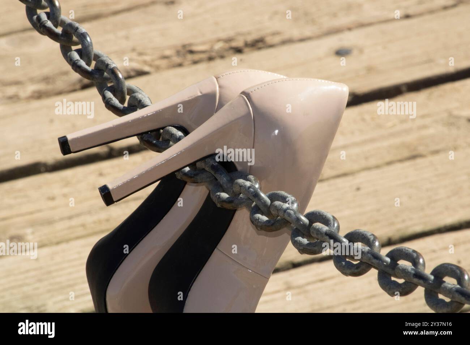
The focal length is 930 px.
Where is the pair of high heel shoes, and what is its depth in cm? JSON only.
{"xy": [197, 227], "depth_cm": 65.4}
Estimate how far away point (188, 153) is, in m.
0.607
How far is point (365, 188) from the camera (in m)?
0.868
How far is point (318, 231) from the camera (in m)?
0.536
